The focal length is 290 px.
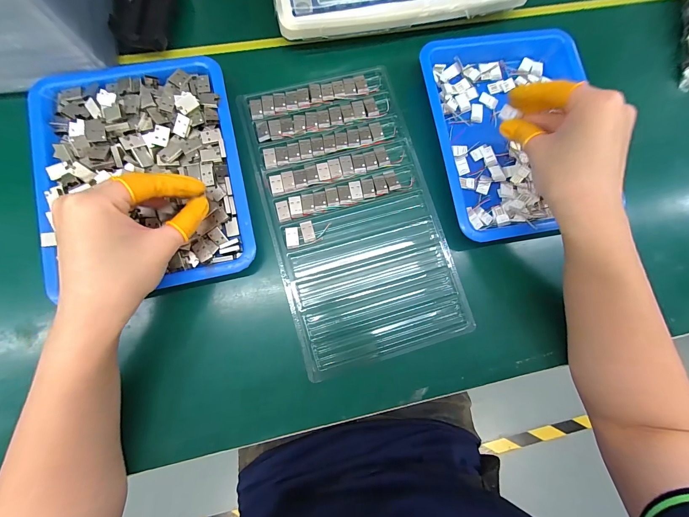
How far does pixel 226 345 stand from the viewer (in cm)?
27.7

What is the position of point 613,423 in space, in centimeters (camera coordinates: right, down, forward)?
(24.1, 14.8, 26.4)

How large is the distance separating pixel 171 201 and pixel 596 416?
444mm

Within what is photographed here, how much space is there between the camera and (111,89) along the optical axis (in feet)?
0.91

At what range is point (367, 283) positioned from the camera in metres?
0.29

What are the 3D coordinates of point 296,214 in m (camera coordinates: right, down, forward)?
(-0.047, -0.043, 0.289)

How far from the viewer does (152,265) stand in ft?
0.69

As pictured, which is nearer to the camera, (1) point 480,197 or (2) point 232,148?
(2) point 232,148

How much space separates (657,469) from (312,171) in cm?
38.9

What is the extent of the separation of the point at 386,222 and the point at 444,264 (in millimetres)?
71

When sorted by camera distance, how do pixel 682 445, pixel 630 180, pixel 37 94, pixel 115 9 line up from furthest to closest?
pixel 630 180, pixel 115 9, pixel 37 94, pixel 682 445

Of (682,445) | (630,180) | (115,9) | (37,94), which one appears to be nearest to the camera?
(682,445)

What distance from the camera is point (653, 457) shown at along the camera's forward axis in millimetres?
241

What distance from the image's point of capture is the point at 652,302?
23.3cm

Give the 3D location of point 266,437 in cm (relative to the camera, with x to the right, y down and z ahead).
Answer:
(-6.9, 15.9, 26.2)

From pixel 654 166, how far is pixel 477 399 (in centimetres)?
96.5

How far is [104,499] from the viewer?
0.23 m

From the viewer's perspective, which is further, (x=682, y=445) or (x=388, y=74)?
(x=388, y=74)

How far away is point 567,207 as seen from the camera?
0.23 meters

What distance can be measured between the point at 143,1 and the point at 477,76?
36.6cm

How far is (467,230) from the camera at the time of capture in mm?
278

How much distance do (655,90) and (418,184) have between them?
1.137 feet

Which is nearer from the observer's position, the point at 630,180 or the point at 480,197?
the point at 480,197
